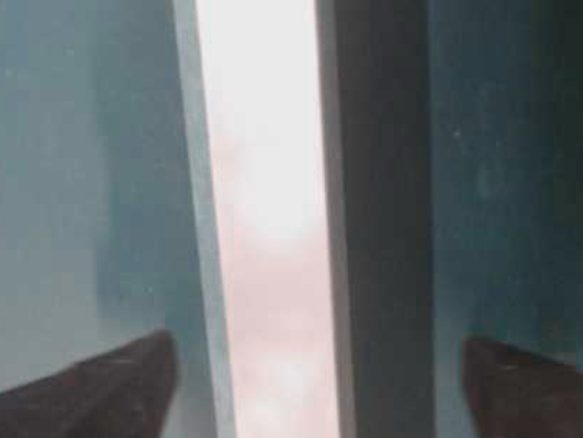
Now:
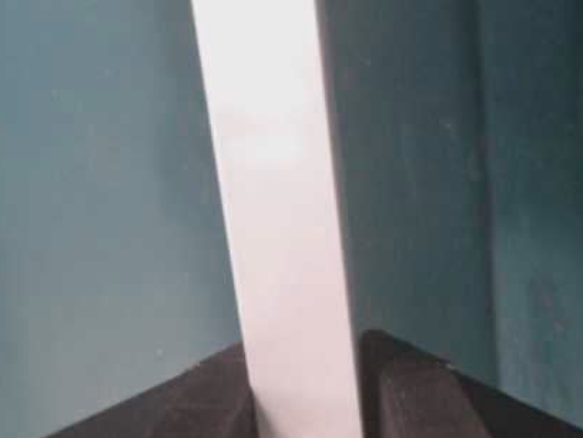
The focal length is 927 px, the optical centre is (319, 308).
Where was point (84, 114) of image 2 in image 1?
[37, 110]
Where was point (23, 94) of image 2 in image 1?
out of view
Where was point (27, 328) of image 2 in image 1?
out of view
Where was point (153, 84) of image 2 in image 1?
[119, 79]
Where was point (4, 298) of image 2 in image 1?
out of view
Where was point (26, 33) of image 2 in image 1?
out of view
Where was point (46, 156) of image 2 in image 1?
out of view
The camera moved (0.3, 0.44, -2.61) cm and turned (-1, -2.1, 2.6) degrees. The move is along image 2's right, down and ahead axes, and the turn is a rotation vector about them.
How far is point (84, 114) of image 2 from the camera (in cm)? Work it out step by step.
Same point in image 1: (37, 110)
Lens distortion: small
With the camera's turn undone = (37, 110) rotated by (1, 2.1, -2.6) degrees = (64, 107)
Parallax in x = 64 - 84 = -20 px
Pixels from centre = 64 - 319 = -255 px
Depth = (focal length * move right - pixels from centre * move ahead) / parallax = (927 * 0.3 - (-255) * (-2.61)) / (-20) = (278.1 - 665.55) / (-20) = -387.45 / (-20) = 19.4 cm
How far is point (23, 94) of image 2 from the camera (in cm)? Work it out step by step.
Same point in image 1: out of view, so can't triangulate
Depth by eye: about 18.6 cm
